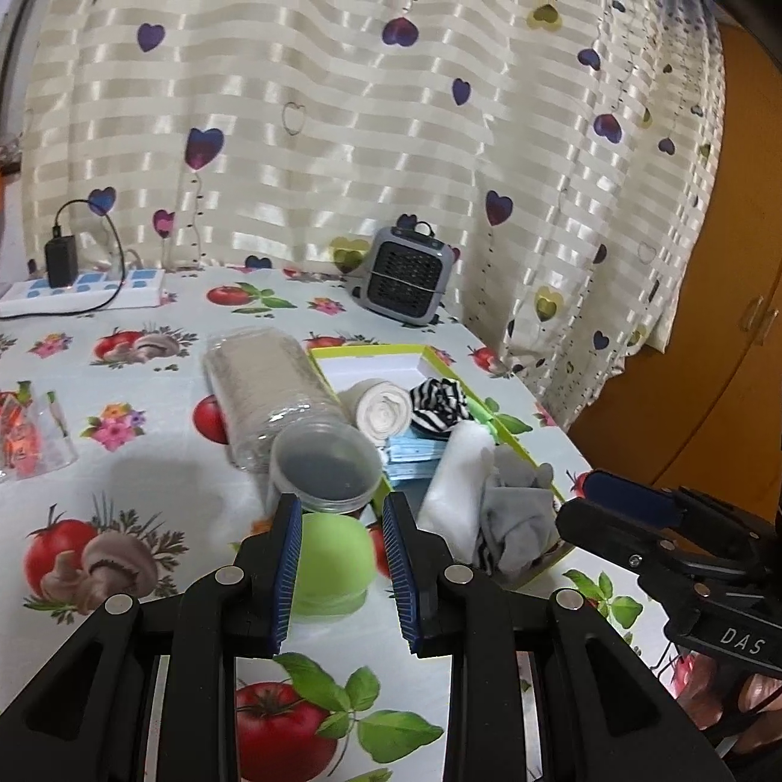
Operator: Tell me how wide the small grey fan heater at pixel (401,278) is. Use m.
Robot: 0.124 meters
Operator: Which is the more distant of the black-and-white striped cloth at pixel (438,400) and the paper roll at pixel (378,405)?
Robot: the black-and-white striped cloth
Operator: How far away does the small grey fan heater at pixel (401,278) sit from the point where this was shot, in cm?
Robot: 50.3 centimeters
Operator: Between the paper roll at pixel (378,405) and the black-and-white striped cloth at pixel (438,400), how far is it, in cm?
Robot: 7.8 centimeters
